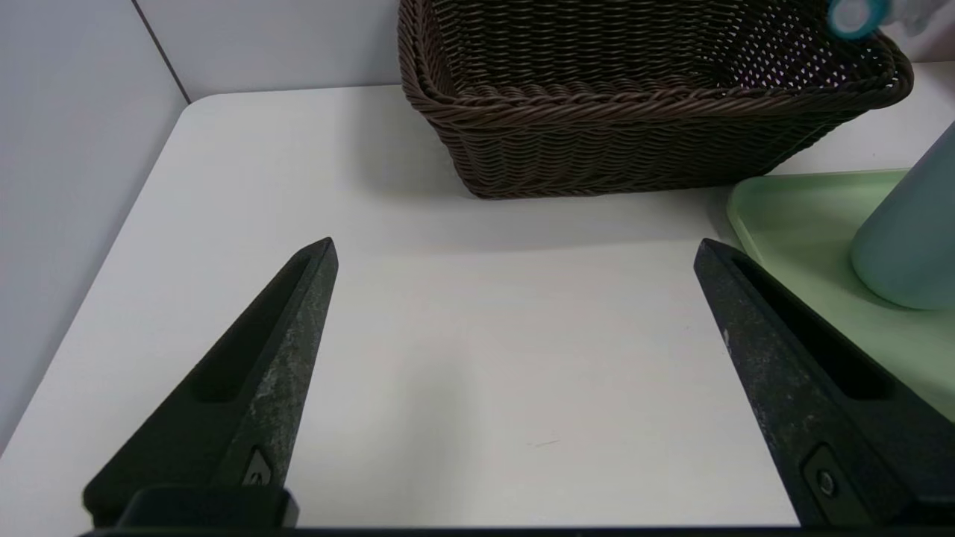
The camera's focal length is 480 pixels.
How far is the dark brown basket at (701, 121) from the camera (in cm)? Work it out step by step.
Actual span ≈ 27.1 cm
Edge pixels: (407, 99), (902, 99)
Span in the image = 902 − 407 = 495 px
Depth = focal length × actual span ÷ span in the image = 480 × 27.1 ÷ 495 = 26.3 cm
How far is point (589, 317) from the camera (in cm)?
28.8
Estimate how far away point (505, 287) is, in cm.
30.3
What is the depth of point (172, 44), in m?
0.401
